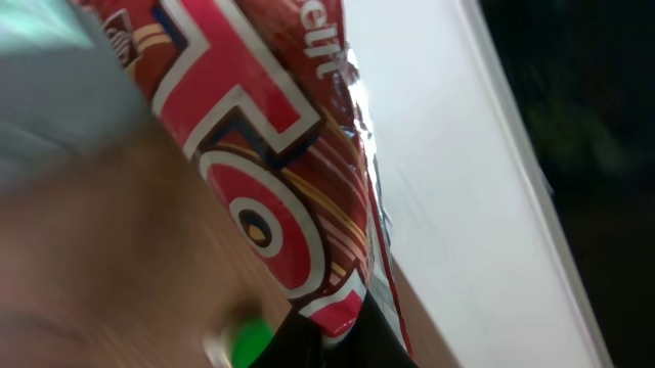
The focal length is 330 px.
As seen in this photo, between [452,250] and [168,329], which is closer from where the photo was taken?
[168,329]

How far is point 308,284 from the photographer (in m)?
0.066

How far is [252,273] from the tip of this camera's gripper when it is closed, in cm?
48.8

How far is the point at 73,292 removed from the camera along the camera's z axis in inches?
14.78

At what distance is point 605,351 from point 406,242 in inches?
21.41

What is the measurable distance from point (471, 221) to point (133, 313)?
61.8 centimetres

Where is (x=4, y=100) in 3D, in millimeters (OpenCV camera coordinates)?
(-332, -85, 336)

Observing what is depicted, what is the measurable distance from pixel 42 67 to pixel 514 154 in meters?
0.683

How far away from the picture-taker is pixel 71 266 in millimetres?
378

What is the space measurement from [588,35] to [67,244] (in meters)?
0.738

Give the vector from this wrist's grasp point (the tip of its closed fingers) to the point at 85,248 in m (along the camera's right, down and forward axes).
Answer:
(-0.291, 0.043, 0.297)

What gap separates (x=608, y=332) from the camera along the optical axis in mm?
792

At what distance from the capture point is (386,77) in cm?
58.7

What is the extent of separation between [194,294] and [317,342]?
46.8 cm

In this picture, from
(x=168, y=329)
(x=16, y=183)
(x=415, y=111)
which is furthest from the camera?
(x=415, y=111)

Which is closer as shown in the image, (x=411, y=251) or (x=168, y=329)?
(x=168, y=329)

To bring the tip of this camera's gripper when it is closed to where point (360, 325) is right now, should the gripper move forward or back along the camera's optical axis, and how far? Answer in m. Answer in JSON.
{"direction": "back", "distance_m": 0.026}

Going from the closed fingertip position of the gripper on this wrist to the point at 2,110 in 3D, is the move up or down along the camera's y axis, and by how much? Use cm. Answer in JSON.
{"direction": "up", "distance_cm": 10.8}

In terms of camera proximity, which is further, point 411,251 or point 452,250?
point 411,251

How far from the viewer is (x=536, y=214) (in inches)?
24.84

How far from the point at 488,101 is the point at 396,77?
158 millimetres

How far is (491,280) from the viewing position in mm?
772

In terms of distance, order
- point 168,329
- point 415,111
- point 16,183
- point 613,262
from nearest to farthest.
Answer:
point 16,183 → point 168,329 → point 415,111 → point 613,262

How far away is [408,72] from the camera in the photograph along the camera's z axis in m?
0.566

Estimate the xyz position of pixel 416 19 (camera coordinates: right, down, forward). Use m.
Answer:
(0.133, -0.256, 0.513)

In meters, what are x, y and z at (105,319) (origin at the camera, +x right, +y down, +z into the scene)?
(-0.268, 0.162, 0.393)

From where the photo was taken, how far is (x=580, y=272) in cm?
71.8
